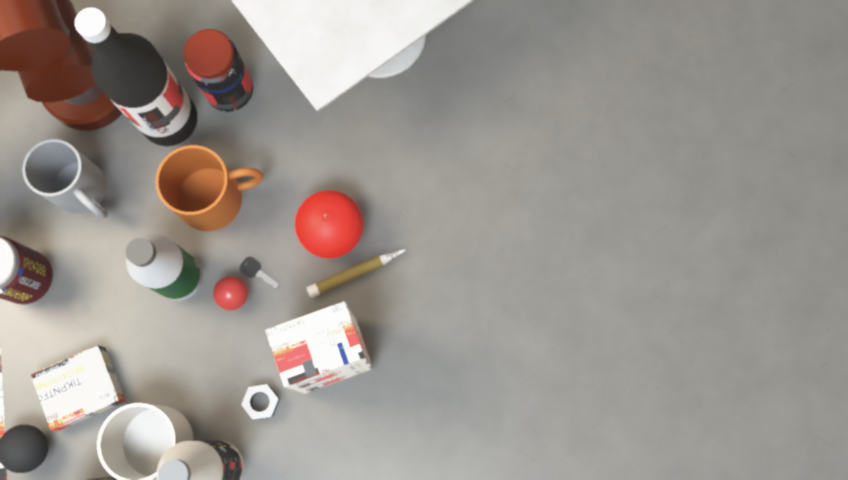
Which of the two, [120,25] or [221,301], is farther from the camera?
[120,25]

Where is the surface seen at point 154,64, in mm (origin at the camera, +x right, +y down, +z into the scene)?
(-298, -194, 1080)

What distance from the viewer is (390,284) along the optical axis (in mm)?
1225

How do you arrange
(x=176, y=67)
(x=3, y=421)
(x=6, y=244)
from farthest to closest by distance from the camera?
(x=176, y=67), (x=3, y=421), (x=6, y=244)

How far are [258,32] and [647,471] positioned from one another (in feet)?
2.285

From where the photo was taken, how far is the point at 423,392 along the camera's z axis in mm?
1199

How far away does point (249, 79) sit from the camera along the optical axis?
1.244m

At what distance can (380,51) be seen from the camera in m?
1.123

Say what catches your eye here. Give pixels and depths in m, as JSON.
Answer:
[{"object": "marker", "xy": [351, 273], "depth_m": 1.213}, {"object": "ball", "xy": [23, 448], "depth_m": 1.134}]

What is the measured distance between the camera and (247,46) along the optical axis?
1.289 m

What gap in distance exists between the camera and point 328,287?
1211 millimetres

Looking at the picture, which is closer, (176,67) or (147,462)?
(147,462)

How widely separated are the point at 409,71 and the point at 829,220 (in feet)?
1.871

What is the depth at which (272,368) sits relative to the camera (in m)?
1.205

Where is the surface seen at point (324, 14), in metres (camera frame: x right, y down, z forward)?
(-0.115, -0.261, 1.132)

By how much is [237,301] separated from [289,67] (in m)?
0.290

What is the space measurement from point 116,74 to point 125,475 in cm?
45.3

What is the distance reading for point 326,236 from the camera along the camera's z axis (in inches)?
45.81
